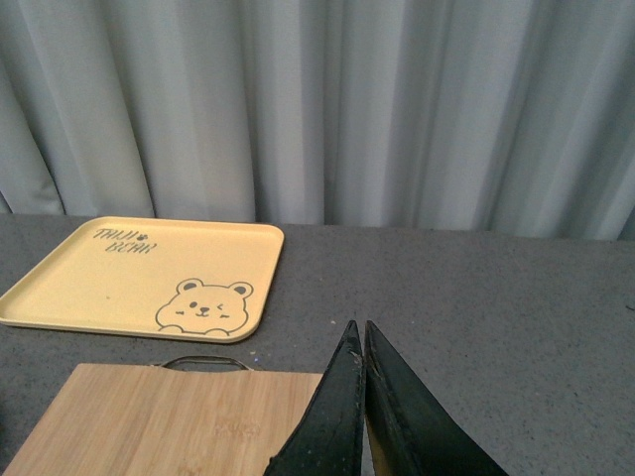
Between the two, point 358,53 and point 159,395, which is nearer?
point 159,395

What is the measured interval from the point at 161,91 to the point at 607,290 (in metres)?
0.632

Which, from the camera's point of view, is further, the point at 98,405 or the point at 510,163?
the point at 510,163

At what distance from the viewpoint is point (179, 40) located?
46.7cm

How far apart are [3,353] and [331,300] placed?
1.155 ft

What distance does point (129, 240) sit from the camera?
0.581m

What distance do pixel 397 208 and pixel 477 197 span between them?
121 mm

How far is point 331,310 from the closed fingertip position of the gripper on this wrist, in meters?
0.366

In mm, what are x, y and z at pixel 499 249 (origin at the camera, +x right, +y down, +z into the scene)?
(266, 10, 577)

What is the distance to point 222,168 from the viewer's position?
1.874ft

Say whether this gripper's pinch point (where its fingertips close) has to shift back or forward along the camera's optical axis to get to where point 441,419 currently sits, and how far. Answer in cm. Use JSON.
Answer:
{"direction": "back", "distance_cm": 3.3}

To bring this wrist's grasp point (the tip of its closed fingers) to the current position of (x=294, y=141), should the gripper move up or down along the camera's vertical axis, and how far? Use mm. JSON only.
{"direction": "up", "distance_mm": 166}

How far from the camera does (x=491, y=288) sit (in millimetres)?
500

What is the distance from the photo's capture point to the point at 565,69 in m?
0.512

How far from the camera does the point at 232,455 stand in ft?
0.973

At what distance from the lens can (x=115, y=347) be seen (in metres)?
0.411

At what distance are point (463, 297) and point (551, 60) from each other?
0.333 metres

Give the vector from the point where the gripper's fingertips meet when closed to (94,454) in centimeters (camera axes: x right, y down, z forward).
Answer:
(-17.9, 14.0, 20.0)

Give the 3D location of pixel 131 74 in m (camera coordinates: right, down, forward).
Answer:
(-0.249, -0.225, 0.524)

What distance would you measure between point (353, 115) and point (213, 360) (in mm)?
377

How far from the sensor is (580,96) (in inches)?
20.12

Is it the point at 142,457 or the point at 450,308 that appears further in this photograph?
the point at 450,308

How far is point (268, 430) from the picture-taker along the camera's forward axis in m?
0.316

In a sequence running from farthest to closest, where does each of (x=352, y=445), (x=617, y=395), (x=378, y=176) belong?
(x=378, y=176)
(x=617, y=395)
(x=352, y=445)

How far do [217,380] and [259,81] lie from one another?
1.260 feet

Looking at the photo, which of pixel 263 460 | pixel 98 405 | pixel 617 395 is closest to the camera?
pixel 263 460

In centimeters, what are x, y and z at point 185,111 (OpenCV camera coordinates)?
(-17.6, -17.4, 52.1)
